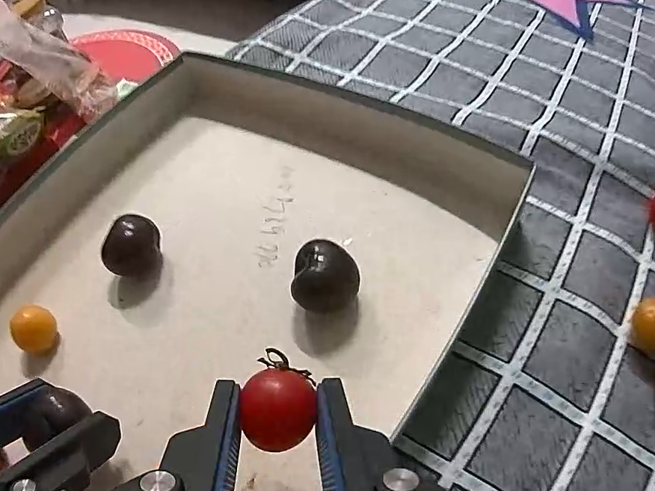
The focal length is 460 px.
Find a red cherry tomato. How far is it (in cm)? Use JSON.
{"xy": [276, 408], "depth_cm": 10.7}
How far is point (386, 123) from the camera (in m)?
0.199
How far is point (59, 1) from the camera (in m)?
2.149
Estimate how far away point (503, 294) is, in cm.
17.0
